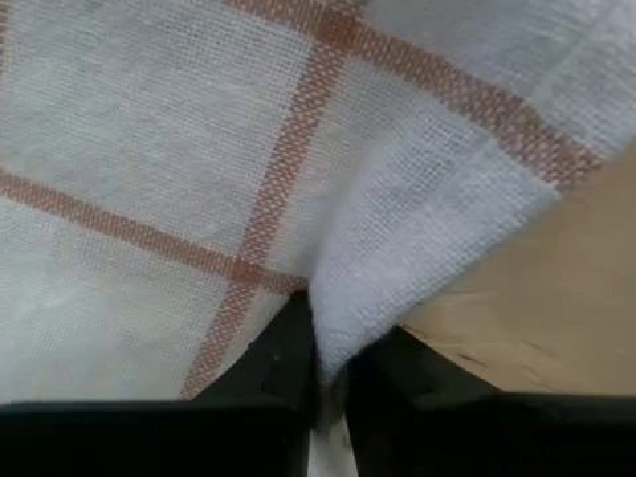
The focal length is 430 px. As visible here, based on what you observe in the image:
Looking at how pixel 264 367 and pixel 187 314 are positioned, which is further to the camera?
pixel 187 314

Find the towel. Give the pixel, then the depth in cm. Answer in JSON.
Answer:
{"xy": [355, 308], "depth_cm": 8.5}

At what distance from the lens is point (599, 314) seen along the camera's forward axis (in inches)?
3.90

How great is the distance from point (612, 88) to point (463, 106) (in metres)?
0.023

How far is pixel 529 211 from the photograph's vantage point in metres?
0.078

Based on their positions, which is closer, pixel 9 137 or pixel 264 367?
pixel 264 367

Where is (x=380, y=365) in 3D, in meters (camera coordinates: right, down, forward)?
(0.010, 0.020, 0.070)

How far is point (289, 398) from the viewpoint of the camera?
0.185 feet

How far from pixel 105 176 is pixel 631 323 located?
12.1 centimetres

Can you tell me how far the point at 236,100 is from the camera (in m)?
0.088

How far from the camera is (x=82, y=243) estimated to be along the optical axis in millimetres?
94

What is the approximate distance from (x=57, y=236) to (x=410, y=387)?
0.270 feet

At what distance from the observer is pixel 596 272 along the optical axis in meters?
0.096

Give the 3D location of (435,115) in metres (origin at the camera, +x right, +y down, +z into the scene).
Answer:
(0.022, -0.023, 0.083)

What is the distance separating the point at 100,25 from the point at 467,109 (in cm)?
7.3

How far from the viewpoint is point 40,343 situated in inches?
3.85

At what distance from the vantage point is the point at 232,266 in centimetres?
9.6
